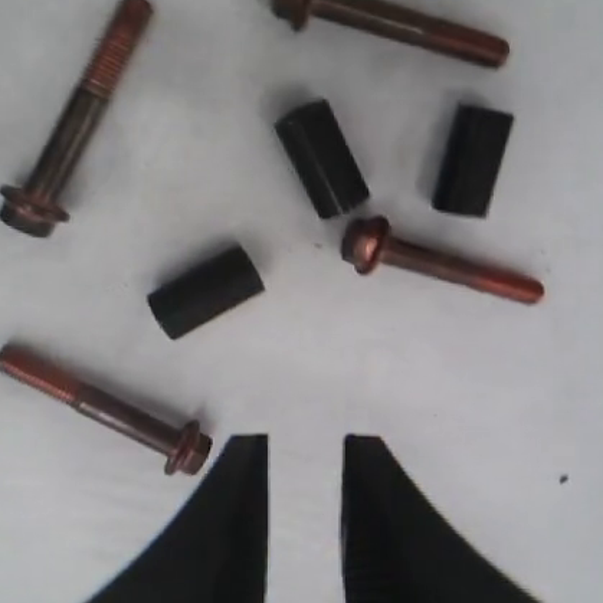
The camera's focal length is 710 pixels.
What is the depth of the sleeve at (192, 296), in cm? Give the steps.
True size ≈ 3.5 cm
Edge pixels: (156, 317), (253, 263)
Apparent size = √((253 − 156)² + (317 − 263)²) = 111 px
Distance from the camera = focal length × true size ÷ apparent size = 710 × 3.5 ÷ 111 = 22.4 cm
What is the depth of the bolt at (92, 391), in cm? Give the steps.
True size ≈ 7.6 cm
Edge pixels: (12, 342), (204, 460)
Apparent size = √((204 − 12)² + (460 − 342)²) = 225 px
Distance from the camera = focal length × true size ÷ apparent size = 710 × 7.6 ÷ 225 = 24.0 cm
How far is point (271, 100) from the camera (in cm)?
24.7
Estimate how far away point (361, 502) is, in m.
0.095
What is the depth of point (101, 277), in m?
0.241
